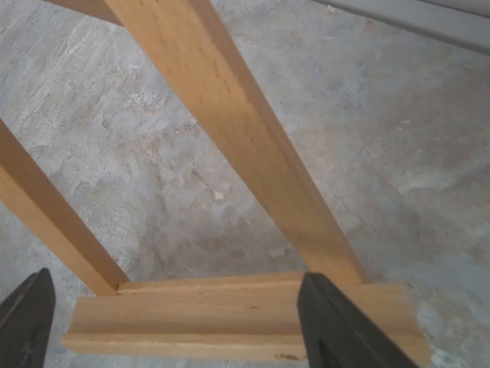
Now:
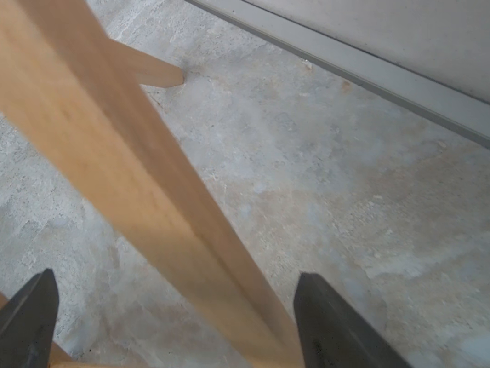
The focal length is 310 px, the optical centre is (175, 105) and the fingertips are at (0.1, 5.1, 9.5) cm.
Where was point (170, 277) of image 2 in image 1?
[229, 153]
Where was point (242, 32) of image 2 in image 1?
out of view
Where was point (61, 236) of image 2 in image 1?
[111, 191]
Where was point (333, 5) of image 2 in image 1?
out of view
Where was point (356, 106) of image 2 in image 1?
[381, 42]
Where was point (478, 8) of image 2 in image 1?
out of view
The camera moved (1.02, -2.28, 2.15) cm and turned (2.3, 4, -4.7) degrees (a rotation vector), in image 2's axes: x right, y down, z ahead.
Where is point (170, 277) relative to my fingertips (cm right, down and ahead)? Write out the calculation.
In image 1: (229, 153)
Lens distortion: small
Corrected for the turn = (229, 153) rotated by (-2.3, -4, 4.7) degrees = (203, 169)
Disparity in y = 169 - 277 = -108 px
Pixels from centre = 169 - 105 = 64 px
Depth = (focal length · move down - pixels from centre · move ahead) / disparity = (310 · (-2.28) - 64 · 2.15) / (-108) = (-706.8 - 137.6) / (-108) = -844.4 / (-108) = 7.8 cm
Right of the camera ≈ -0.1 cm
Down from the camera ≈ 4.0 cm
Offset = (right, down, depth) - fingertips = (-0.1, 4.0, 7.8) - (0.1, 5.1, 9.5) = (-0.2, -1.1, -1.7) cm
If I closed now, would that point be between the fingertips? maybe
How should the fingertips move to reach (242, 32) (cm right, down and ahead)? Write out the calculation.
In image 1: out of view, so can't triangulate
Depth ≈ 28.3 cm
Right of the camera ≈ 6.1 cm
Down from the camera ≈ -6.3 cm
Offset = (right, down, depth) - fingertips = (6.1, -6.3, 28.3) - (0.1, 5.1, 9.5) = (6.0, -11.4, 18.8) cm
If I closed now, would that point be between the fingertips? no
